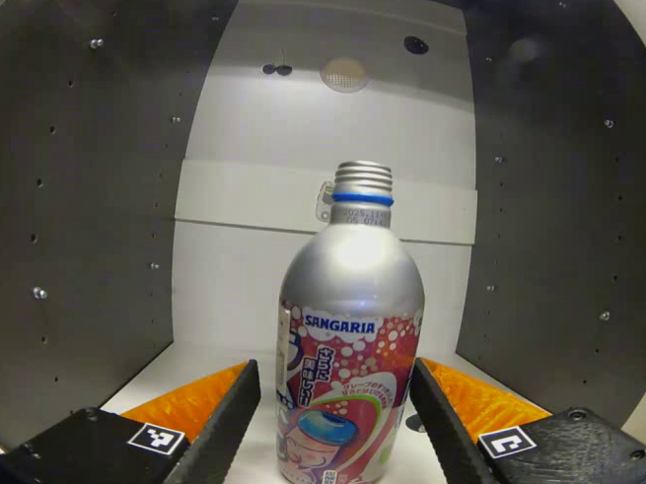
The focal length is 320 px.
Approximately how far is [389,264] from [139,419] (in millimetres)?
116

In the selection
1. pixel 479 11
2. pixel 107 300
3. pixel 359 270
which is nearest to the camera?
pixel 359 270

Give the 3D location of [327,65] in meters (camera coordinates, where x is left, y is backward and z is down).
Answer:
(-0.002, -0.315, -0.233)

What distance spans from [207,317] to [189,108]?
25.9 centimetres

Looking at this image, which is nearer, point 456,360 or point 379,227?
point 379,227

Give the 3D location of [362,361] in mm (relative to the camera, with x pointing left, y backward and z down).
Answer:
(-13, -102, 47)

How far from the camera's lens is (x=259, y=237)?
12.49 inches

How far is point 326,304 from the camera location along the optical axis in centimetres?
10.2

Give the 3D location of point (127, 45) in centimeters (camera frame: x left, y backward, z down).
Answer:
(13.9, -14.5, -14.9)

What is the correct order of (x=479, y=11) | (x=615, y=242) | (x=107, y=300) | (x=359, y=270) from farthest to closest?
(x=479, y=11) > (x=107, y=300) > (x=615, y=242) > (x=359, y=270)

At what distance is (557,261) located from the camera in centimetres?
19.4

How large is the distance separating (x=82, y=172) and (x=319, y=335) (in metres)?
0.173

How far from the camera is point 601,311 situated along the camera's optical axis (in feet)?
0.465

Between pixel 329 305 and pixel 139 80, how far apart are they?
0.227 m

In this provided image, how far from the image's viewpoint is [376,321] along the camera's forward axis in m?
0.101

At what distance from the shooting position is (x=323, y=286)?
105 mm

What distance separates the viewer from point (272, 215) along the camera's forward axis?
315 millimetres

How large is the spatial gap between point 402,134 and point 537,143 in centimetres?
15.0

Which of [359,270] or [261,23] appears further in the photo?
[261,23]

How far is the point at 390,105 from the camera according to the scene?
322mm

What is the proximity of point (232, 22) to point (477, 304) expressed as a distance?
49.8 cm

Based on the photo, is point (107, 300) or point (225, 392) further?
point (107, 300)

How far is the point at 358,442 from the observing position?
0.105m
